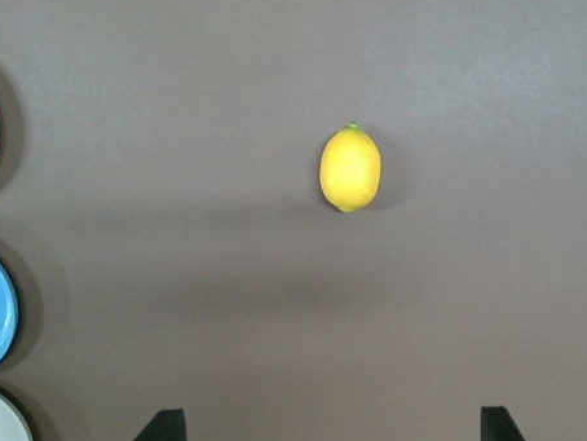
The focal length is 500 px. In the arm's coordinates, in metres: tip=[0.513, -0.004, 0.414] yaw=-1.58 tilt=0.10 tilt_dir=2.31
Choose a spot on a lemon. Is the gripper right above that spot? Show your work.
Lemon: pixel (352, 162)
Where the gripper would land: (382, 214)
Gap right in the image: about -0.029 m
Gap up in the image: about 0.064 m
Image right, in the arm's axes = (cos(yaw), sin(yaw)) = (cos(-1.58), sin(-1.58)) = (-0.009, -1.000)
Image up, in the arm's axes = (-sin(yaw), cos(yaw)) = (1.000, -0.009)
Move = gap right * image right + gap up * image up = -0.029 * (-0.009, -1.000) + 0.064 * (1.000, -0.009) = (0.064, 0.028) m
Target = tip + move = (0.513, -0.004) + (0.064, 0.028) = (0.577, 0.024) m
Distance to move = sqrt(0.064^2 + 0.028^2) = 0.070 m
Lined up (within 0.02 m)? 0.070 >= 0.02, so no
